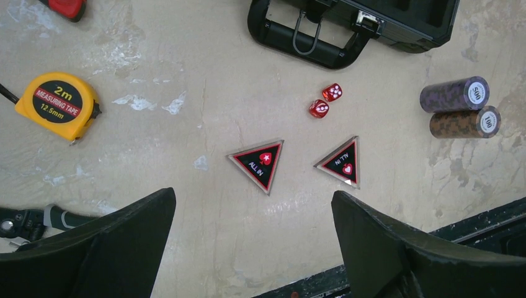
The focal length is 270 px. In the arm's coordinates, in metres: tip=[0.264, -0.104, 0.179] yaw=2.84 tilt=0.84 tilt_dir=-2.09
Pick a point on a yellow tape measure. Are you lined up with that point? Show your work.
Yellow tape measure: at (57, 105)
Where the gripper would land if lowered straight down: (224, 167)
Error right in the picture ≈ -0.159 m
Error up in the picture ≈ 0.063 m
Picture right, in the arm's axes = (cos(yaw), sin(yaw)) = (cos(2.84), sin(2.84)) = (-0.955, 0.297)
Picture up, in the arm's axes = (-sin(yaw), cos(yaw)) = (-0.297, -0.955)
Move = error right × picture right + error up × picture up = -0.159 × (-0.955, 0.297) + 0.063 × (-0.297, -0.955) = (0.133, -0.107) m
Target = tip + move = (0.264, -0.104) + (0.133, -0.107) = (0.397, -0.211) m
Length of the move = √(0.133² + (-0.107)²) = 0.171 m
Lined up (within 0.02 m)? 0.171 ≥ 0.02, so no
